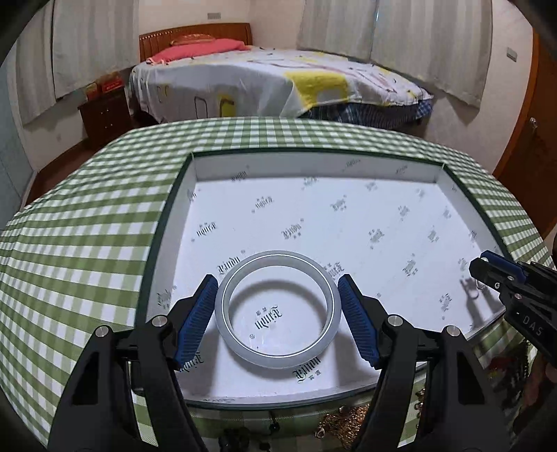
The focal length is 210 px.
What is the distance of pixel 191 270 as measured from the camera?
5.88 inches

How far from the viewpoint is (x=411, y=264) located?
160mm

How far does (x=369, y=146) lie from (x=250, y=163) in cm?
24.2

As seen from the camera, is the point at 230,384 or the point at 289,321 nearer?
the point at 230,384

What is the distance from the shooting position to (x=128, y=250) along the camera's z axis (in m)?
0.16

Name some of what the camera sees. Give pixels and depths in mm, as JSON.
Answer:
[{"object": "tray", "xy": [167, 223], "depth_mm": 145}]

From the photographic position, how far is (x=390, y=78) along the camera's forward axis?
940mm

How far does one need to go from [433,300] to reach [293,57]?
3.595 feet

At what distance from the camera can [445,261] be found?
0.530 feet

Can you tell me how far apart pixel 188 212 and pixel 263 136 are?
211 millimetres

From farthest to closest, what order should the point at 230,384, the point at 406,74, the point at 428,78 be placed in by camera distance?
1. the point at 406,74
2. the point at 428,78
3. the point at 230,384

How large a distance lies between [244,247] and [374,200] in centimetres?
14.3

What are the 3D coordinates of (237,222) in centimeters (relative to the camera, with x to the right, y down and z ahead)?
(-3.5, -0.1, 18.3)

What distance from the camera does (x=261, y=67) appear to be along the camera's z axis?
1.400 feet

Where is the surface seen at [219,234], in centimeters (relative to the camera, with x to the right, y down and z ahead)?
(-4.9, 0.9, 17.4)

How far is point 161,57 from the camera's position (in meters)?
1.21

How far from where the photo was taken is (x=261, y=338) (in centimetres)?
12.0

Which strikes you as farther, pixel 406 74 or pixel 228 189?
pixel 406 74
